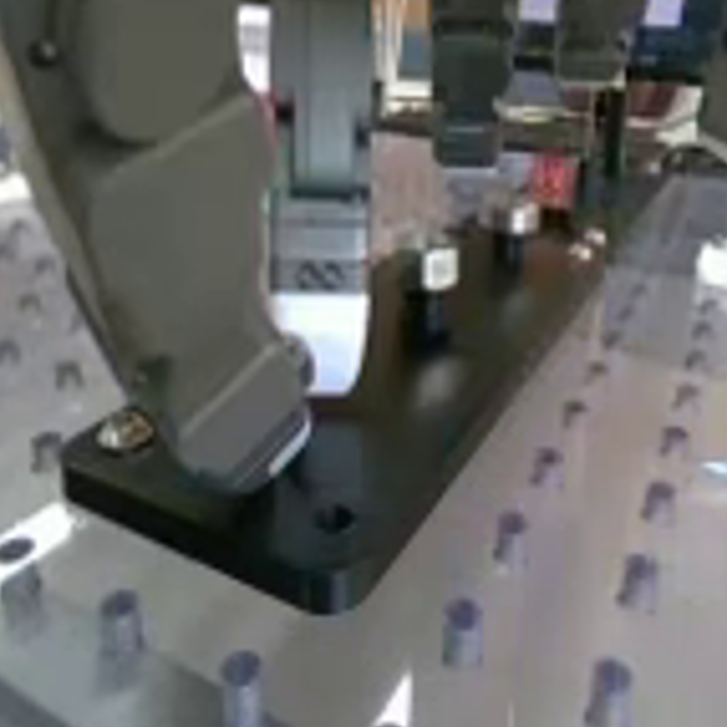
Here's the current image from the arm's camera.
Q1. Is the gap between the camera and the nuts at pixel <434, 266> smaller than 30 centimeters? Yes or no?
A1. Yes

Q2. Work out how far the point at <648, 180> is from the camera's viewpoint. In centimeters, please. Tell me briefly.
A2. Maybe 39.6 centimeters.

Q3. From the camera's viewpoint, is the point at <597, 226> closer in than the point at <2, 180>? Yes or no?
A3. Yes

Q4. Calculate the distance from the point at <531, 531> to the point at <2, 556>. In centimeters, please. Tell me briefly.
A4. Close to 9.3 centimeters.

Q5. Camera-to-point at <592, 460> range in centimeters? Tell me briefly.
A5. Close to 15.2 centimeters.

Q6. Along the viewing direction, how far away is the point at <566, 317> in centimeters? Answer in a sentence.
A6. That's 21.5 centimeters.

